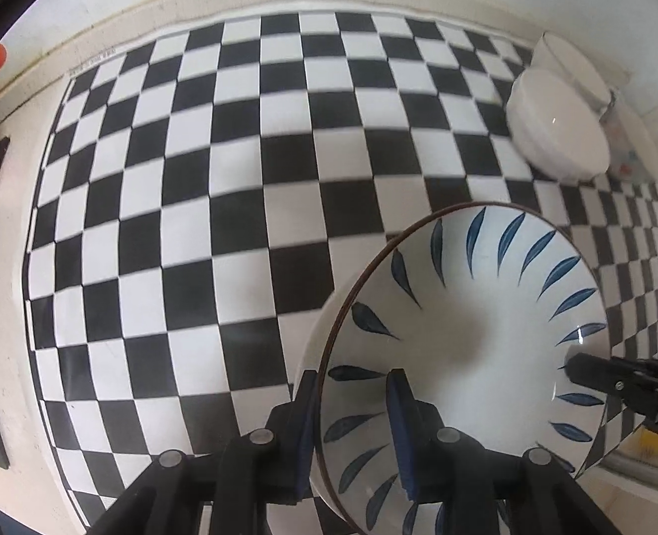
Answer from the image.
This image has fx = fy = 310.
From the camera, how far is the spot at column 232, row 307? about 18.0 cm
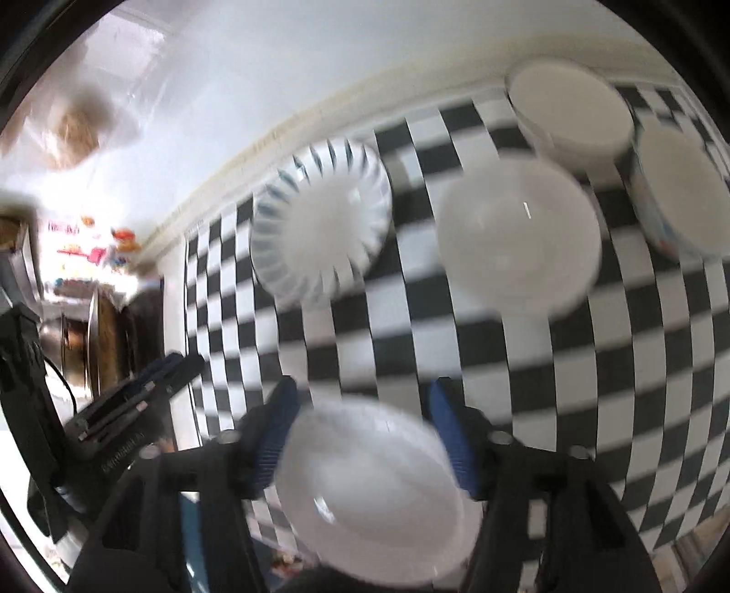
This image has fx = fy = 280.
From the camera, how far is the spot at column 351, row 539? about 21.1 cm
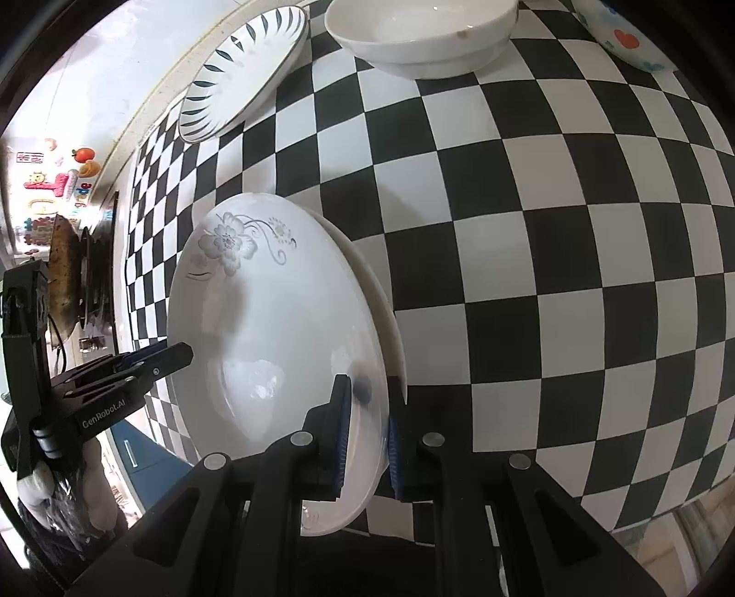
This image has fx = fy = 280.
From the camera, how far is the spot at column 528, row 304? about 12.3 cm
